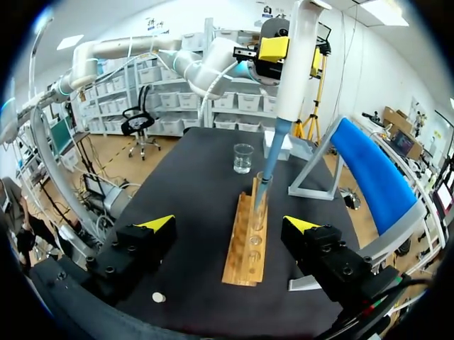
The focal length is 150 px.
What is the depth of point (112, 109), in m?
2.06
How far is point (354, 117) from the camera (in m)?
1.63
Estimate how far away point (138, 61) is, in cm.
154.4
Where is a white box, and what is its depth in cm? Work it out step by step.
Pixel: (248, 102)
Opposite edges: (238, 101), (259, 103)
Apparent span = sqrt((259 - 238)**2 + (103 - 101)**2) = 21 px
True span ~ 25.3 cm
Depth = focal length * true span / apparent span = 150 * 25.3 / 21 = 180.7 cm
